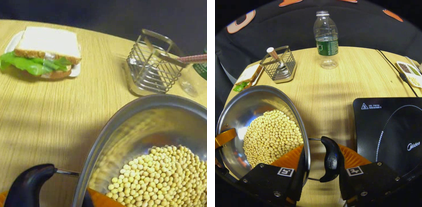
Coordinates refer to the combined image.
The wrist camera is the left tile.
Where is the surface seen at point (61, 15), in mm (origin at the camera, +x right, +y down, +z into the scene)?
(-97, -288, 430)

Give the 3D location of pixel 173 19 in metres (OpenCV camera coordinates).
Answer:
(0.239, -0.280, 0.447)

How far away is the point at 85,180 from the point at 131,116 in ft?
0.281

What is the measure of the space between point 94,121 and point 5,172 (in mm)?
147

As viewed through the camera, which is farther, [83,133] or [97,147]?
[83,133]

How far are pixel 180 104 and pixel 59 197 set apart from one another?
0.186 m

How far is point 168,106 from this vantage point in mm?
197

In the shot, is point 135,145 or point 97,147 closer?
point 97,147

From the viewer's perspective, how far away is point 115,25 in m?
0.469

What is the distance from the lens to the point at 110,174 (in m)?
0.178

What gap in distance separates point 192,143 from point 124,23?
40.1 centimetres

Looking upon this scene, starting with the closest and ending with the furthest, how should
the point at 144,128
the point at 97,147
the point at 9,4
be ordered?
the point at 97,147 < the point at 144,128 < the point at 9,4

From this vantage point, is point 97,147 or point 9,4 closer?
point 97,147

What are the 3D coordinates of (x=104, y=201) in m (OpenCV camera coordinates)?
(0.007, 0.079, 0.108)

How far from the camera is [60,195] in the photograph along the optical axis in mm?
163

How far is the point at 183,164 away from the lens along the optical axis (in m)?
0.218

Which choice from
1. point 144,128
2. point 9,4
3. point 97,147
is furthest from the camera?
point 9,4

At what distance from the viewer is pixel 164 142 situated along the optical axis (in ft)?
0.759

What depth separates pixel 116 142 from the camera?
0.587 feet

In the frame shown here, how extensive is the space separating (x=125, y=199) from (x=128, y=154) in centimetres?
6.1

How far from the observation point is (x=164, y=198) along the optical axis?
176 millimetres

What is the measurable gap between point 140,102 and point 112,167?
0.271 ft

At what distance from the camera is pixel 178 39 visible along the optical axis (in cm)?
50.6
